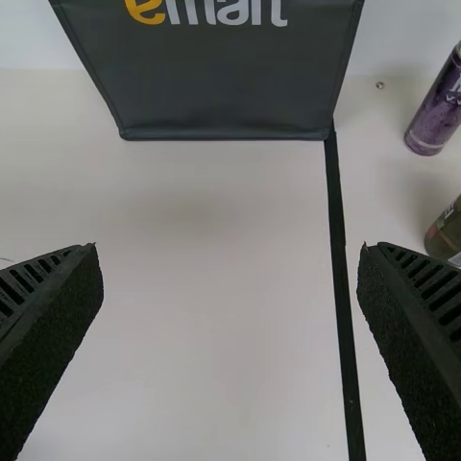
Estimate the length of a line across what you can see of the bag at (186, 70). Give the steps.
True size ≈ 29.1 cm
Opposite edges: (86, 70), (345, 70)
Size in the image = 345 - 86 = 259 px
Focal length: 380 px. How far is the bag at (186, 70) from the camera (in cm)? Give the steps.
Distance from the camera = focal length × true size / size in the image = 380 × 29.1 / 259 = 42.7 cm
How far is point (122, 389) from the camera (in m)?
0.395
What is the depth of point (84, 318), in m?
0.103
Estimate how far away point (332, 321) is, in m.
0.430
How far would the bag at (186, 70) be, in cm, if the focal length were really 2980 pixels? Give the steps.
Distance from the camera = focal length × true size / size in the image = 2980 × 29.1 / 259 = 334.8 cm
